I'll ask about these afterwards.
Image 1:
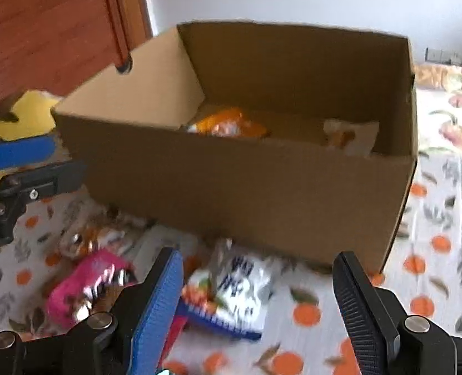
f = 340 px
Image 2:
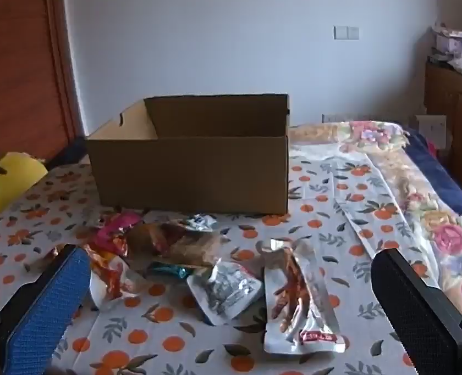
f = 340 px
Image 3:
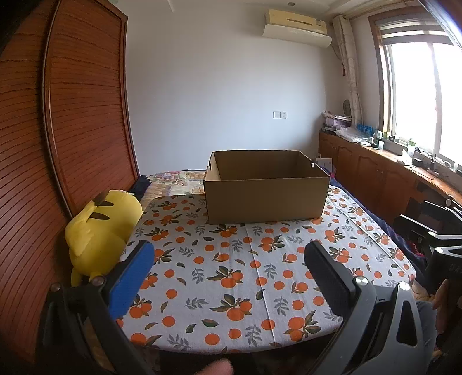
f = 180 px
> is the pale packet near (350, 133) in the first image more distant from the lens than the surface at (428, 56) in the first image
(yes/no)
no
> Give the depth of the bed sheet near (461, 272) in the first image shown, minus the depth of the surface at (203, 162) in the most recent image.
-201.2 centimeters
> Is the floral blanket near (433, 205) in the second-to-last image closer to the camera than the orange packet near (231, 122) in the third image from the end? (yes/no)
no
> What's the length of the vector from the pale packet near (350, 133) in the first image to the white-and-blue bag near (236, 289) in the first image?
22.1 centimeters
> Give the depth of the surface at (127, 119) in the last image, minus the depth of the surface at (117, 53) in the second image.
-112.7 centimeters
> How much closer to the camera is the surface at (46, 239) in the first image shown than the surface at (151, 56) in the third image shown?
124.3 centimeters
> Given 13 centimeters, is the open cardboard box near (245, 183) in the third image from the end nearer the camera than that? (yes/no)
no
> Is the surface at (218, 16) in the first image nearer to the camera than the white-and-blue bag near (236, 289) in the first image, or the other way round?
the white-and-blue bag near (236, 289) in the first image
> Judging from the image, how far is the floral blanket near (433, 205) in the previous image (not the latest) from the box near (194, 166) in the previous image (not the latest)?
77.7 centimeters
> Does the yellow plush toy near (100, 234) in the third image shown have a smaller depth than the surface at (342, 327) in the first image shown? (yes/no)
no
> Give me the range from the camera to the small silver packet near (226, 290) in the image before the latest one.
34.3 centimeters
